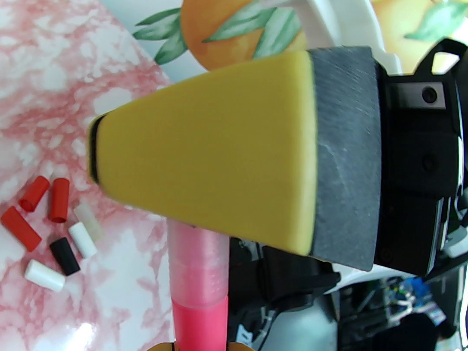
Suppose two grippers wait at opposite side edges of the image. Which one, right or left, has the longer reach to the loose caps at (58, 200)?

Right

If the pink highlighter at (199, 324) is to end up where the loose caps at (58, 200) is now, must it go left or right in the camera view?

Left

Pulling a blind down over this picture from the top, which disappears first: the pink highlighter at (199, 324) or the loose caps at (58, 200)?

The loose caps

In a y-up frame laid over the photo, is the y component of the offset vector from the loose caps at (58, 200) toward the pink highlighter at (199, 324) negative or positive?

Negative

